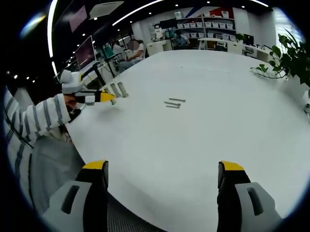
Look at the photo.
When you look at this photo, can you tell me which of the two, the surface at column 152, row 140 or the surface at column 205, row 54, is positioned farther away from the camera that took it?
the surface at column 205, row 54
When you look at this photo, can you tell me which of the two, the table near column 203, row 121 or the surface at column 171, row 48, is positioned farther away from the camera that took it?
the surface at column 171, row 48
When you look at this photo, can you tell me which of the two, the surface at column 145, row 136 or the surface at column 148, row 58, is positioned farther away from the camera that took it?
the surface at column 148, row 58
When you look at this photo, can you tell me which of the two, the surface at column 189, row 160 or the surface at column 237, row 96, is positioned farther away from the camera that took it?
the surface at column 237, row 96
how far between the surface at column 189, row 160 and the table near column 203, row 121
10.1 cm
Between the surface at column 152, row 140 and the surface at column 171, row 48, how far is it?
422.6 cm
